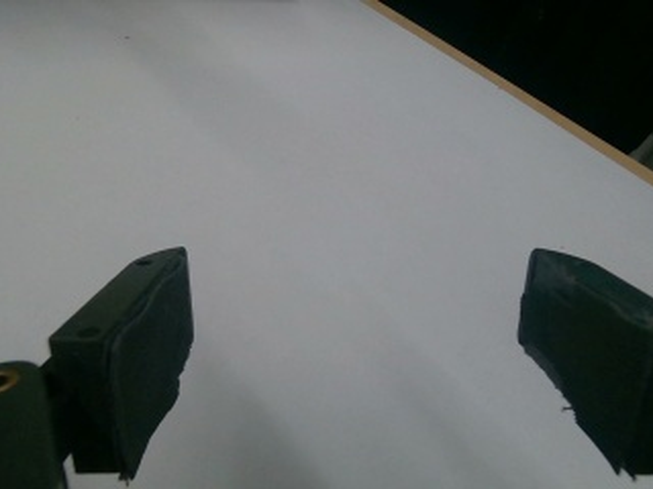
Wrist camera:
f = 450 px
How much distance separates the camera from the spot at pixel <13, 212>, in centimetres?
The camera is 16 cm from the spot at pixel <13, 212>.
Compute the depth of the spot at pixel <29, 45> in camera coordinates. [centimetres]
It's roughly 25 cm from the lens.
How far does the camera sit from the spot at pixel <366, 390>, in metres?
About 0.15 m.
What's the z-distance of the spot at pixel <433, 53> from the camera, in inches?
Roughly 17 in from the viewpoint.
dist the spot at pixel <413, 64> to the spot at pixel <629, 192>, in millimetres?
Best guess: 204 mm.
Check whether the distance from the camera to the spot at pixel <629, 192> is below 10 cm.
no
